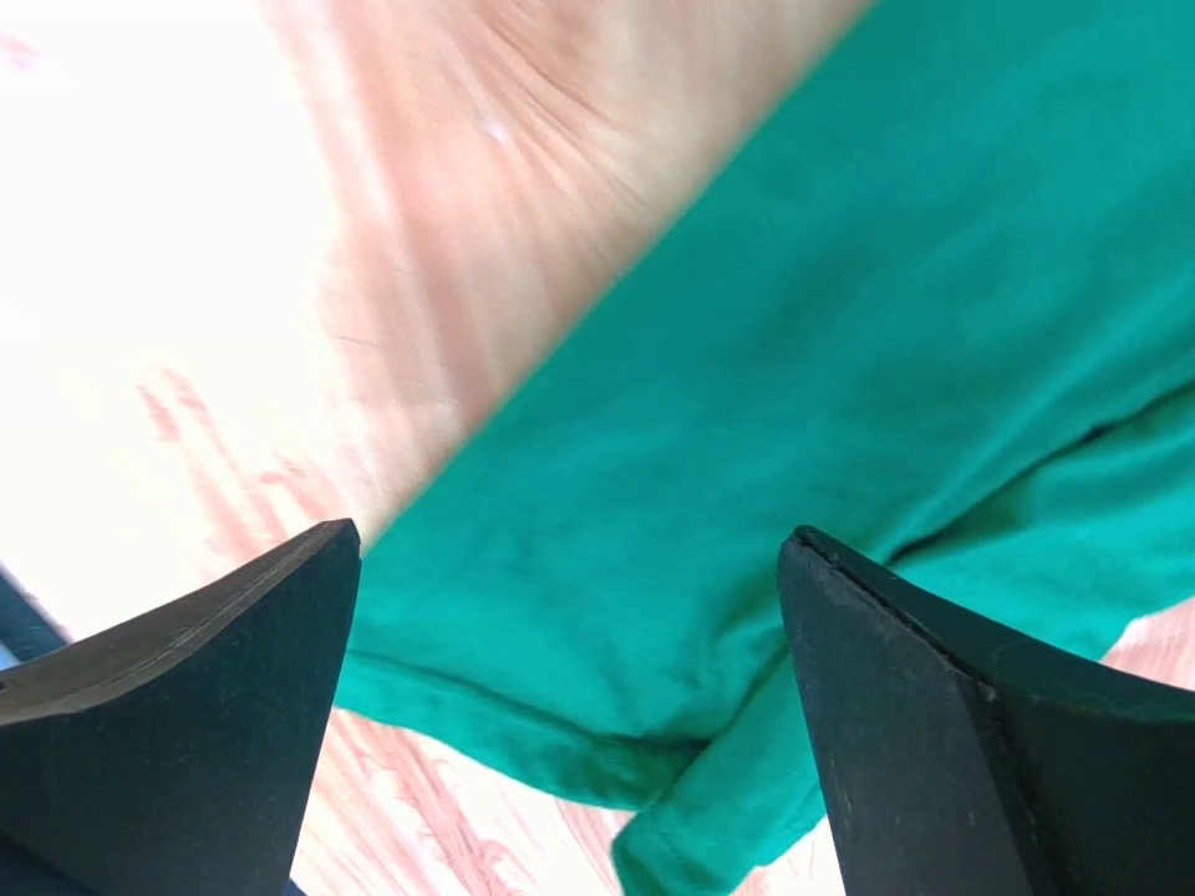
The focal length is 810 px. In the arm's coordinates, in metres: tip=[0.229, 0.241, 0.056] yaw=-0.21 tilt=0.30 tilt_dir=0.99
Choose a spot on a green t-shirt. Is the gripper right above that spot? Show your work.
Green t-shirt: at (984, 340)
Spot straight below the gripper: (545, 421)
Offset right in the picture ≈ 0.098 m
Offset up in the picture ≈ 0.016 m
Picture right, in the arm's axes = (cos(yaw), sin(yaw)) = (cos(-0.21), sin(-0.21)) = (0.978, -0.208)
Picture up, in the arm's axes = (-sin(yaw), cos(yaw)) = (0.208, 0.978)
Move = offset right × picture right + offset up × picture up = 0.098 × (0.978, -0.208) + 0.016 × (0.208, 0.978) = (0.099, -0.005) m
Goal = tip + move = (0.229, 0.241) + (0.099, -0.005) = (0.328, 0.236) m
Distance to move = √(0.099² + (-0.005)²) = 0.099 m
Lined up (within 0.02 m)? 0.099 ≥ 0.02, so no
